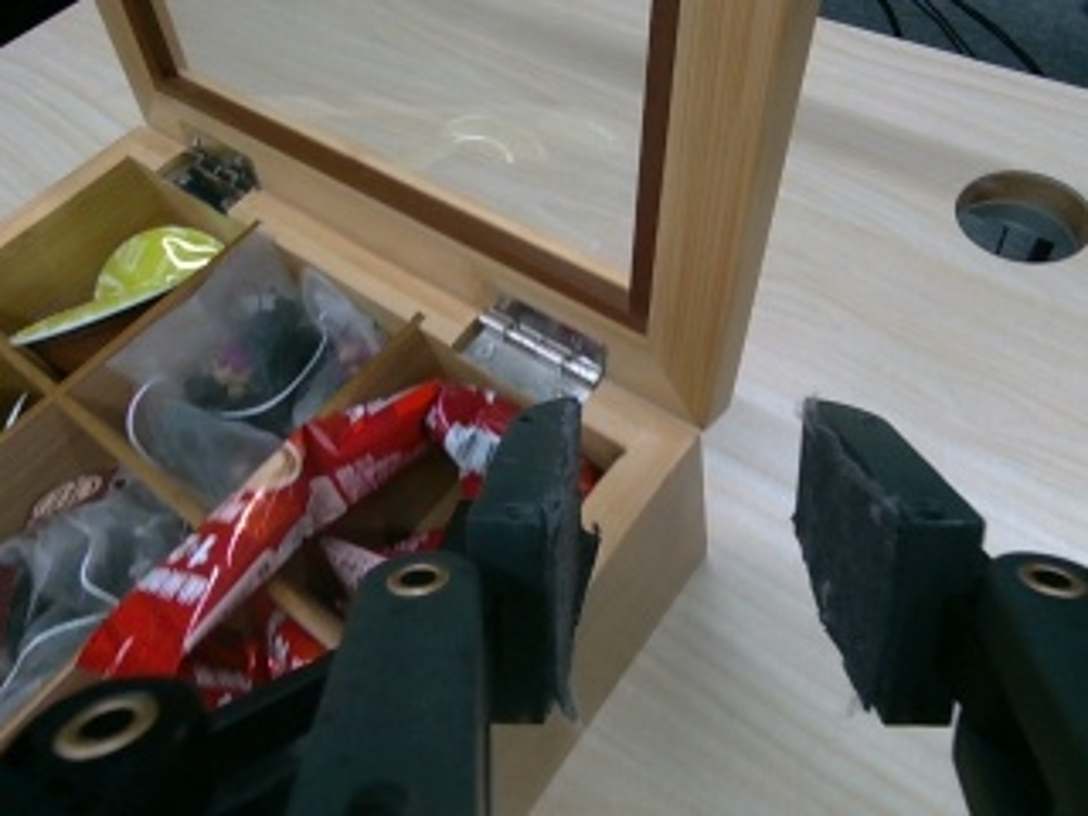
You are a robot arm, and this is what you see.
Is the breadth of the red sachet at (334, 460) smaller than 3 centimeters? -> yes
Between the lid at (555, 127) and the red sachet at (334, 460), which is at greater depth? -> the lid
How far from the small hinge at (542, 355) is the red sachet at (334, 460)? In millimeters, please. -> 54 millimeters
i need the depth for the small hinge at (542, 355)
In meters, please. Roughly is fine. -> 0.18 meters
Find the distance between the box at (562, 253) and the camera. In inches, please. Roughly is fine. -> 7 inches
